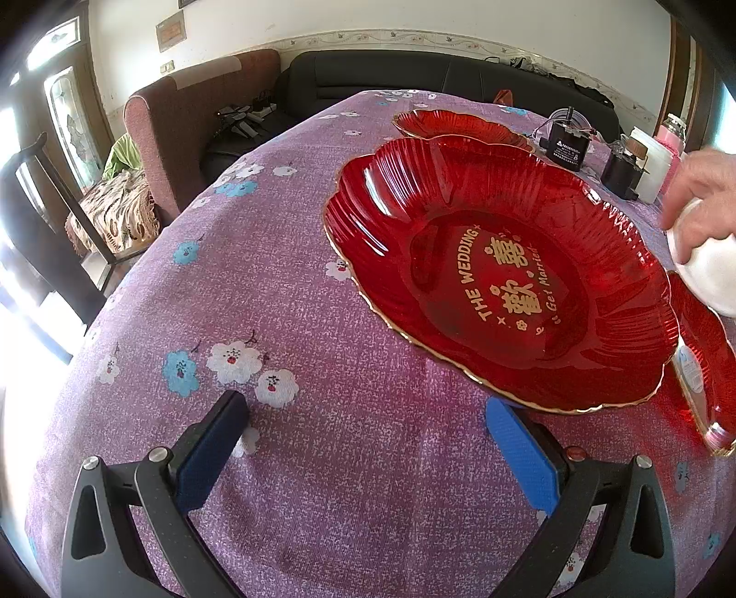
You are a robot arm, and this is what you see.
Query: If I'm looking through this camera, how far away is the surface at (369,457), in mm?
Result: 100 mm.
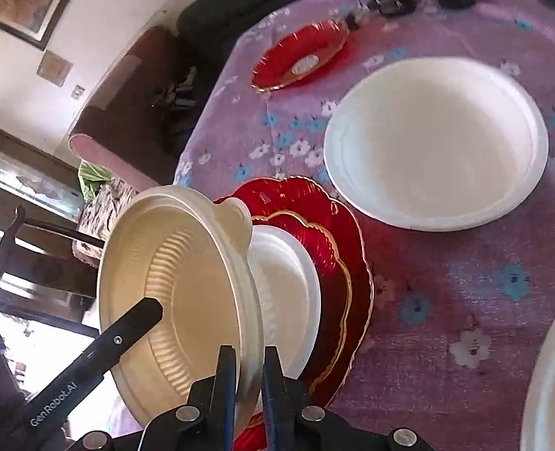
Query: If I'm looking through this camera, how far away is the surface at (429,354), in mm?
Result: 150 mm.
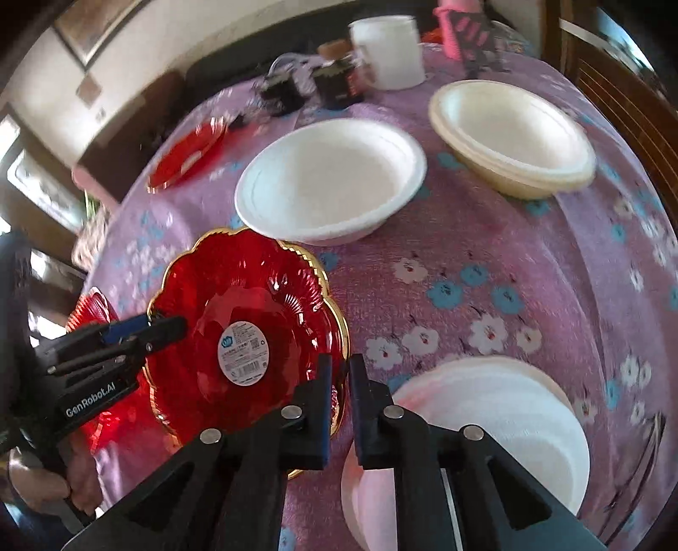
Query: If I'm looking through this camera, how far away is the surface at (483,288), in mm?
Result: 145 mm.
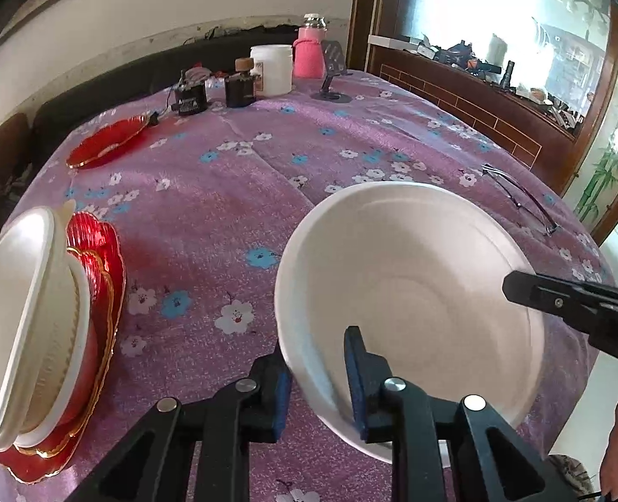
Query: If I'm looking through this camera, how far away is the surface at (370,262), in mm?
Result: 157 mm.
